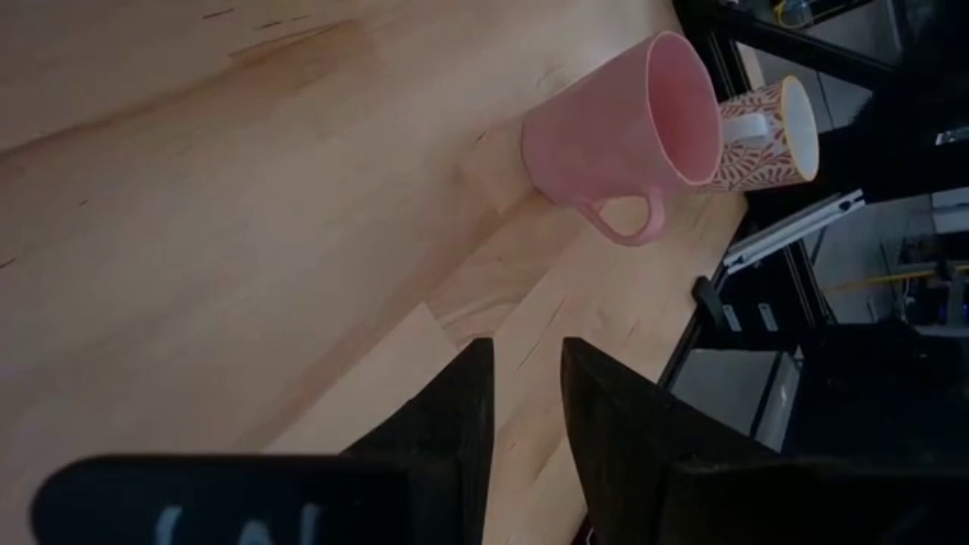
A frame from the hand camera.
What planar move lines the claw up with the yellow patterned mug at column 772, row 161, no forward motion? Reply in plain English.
For a straight-on approach to the yellow patterned mug at column 772, row 161, shift the end effector 21.1 cm right and 1.1 cm up.
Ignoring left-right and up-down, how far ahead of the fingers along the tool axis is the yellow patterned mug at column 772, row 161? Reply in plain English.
The forward distance from the fingertips along the tool axis to the yellow patterned mug at column 772, row 161 is 29.3 cm.
